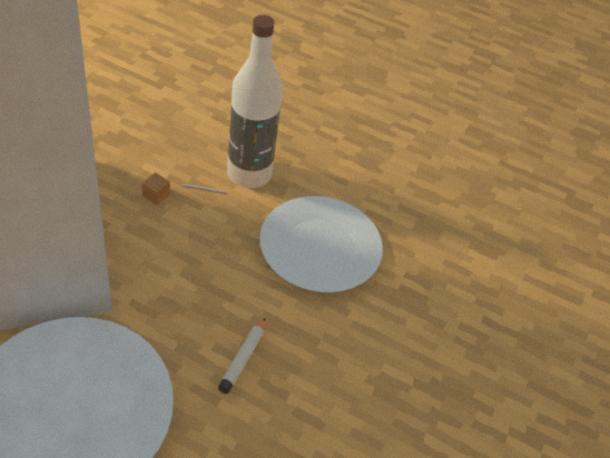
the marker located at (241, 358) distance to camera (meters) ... 1.09
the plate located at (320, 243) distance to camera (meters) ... 1.26
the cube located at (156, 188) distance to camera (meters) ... 1.26
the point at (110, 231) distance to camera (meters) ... 1.23
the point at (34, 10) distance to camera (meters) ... 0.74
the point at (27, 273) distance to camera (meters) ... 1.02
